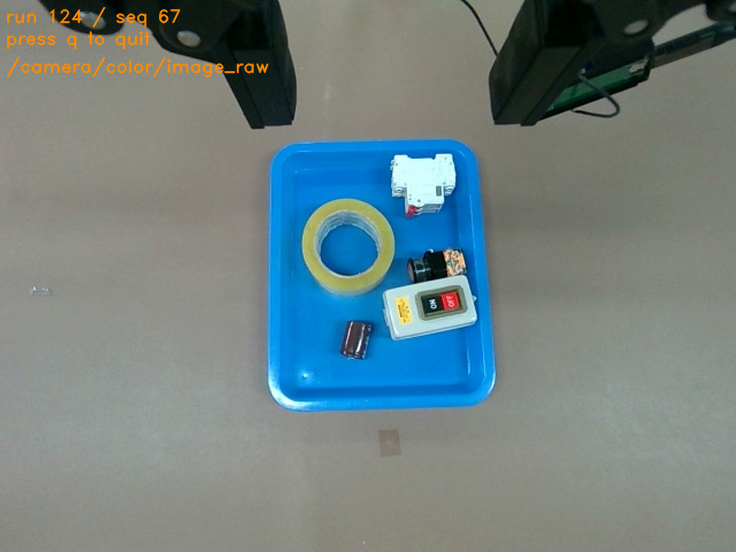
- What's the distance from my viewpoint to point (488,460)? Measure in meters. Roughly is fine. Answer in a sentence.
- The estimated depth of point (488,460) from the camera is 0.52 m.
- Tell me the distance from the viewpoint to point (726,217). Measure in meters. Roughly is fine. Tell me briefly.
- Point (726,217) lies at roughly 0.58 m from the camera.
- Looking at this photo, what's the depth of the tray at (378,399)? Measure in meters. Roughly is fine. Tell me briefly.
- The depth of the tray at (378,399) is 0.51 m.
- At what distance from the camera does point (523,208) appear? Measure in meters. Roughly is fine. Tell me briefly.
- Measured from the camera, point (523,208) is 0.59 m away.
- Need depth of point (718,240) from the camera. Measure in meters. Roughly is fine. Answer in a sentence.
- From the viewpoint of this photo, point (718,240) is 0.58 m away.
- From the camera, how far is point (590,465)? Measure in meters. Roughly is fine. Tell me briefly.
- Point (590,465) sits 0.52 m from the camera.
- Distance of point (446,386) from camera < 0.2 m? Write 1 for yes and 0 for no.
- 0
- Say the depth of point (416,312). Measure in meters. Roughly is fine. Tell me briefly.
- Point (416,312) appears at a camera distance of 0.50 m.
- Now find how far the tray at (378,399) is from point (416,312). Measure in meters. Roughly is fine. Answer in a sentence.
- The straight-line distance between point (416,312) and the tray at (378,399) is 0.11 m.
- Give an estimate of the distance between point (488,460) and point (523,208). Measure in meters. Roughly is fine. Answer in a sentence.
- A straight line from point (488,460) to point (523,208) would be 0.32 m long.
